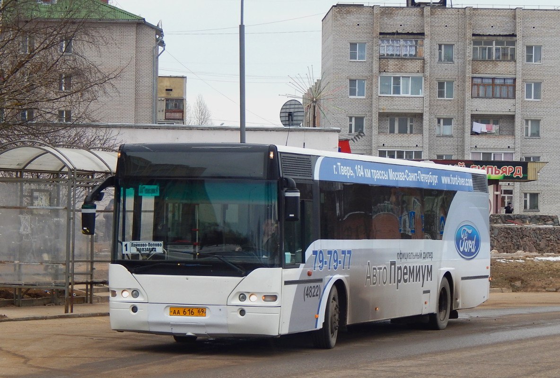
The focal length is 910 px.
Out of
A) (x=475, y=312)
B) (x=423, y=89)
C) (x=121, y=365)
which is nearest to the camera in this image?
(x=121, y=365)

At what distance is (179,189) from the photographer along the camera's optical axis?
11.4m

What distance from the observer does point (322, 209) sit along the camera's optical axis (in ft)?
40.3

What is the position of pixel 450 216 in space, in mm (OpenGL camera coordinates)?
(3103, -496, -16531)

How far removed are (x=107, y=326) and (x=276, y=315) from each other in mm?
5100

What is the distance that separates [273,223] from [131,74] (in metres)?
47.3

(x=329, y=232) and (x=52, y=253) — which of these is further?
(x=52, y=253)

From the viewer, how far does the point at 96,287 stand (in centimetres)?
2148

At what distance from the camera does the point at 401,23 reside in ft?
230

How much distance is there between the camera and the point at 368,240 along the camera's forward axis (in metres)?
13.5

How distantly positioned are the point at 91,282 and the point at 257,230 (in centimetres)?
790

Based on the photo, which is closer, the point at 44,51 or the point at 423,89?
the point at 44,51

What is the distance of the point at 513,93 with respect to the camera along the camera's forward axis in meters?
70.8

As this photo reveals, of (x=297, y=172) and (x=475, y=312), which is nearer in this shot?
(x=297, y=172)

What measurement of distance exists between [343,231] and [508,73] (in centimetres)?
6119

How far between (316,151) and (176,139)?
27.4m

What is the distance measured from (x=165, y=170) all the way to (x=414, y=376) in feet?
13.2

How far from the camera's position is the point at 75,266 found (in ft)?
59.1

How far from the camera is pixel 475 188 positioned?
58.3 ft

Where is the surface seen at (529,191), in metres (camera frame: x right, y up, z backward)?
(19.55, -0.17, -71.12)

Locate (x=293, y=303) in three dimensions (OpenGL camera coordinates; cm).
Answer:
(17, -144, -1134)

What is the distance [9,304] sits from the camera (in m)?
17.8

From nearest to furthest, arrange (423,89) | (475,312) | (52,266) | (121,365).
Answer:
(121,365) < (52,266) < (475,312) < (423,89)
